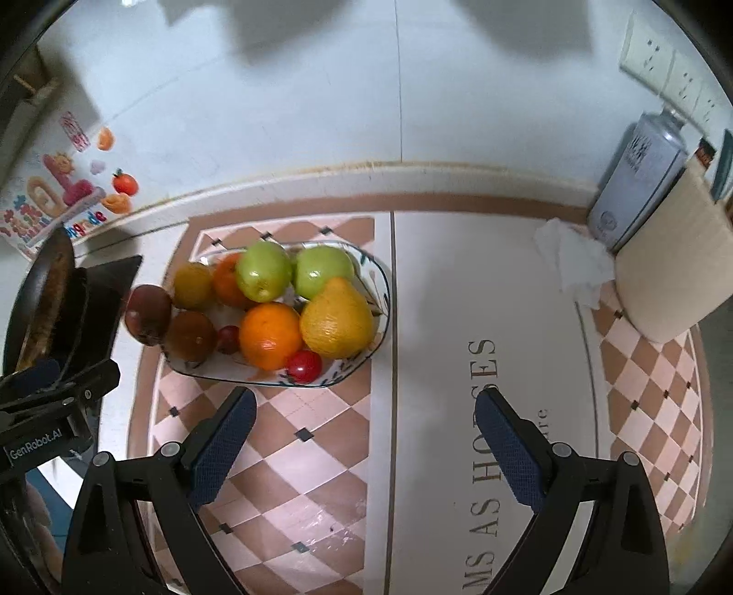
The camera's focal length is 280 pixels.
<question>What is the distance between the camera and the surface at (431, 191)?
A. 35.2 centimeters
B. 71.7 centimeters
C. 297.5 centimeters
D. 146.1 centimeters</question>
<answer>A</answer>
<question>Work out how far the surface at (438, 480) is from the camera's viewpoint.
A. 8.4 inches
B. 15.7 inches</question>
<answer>A</answer>
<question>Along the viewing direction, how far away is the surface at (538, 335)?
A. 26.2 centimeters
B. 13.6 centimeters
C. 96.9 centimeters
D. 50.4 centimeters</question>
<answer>A</answer>
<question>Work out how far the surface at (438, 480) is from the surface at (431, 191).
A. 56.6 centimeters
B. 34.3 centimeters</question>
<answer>B</answer>
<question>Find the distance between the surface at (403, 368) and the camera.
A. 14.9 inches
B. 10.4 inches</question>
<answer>B</answer>
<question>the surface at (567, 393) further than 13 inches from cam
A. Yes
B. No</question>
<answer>B</answer>
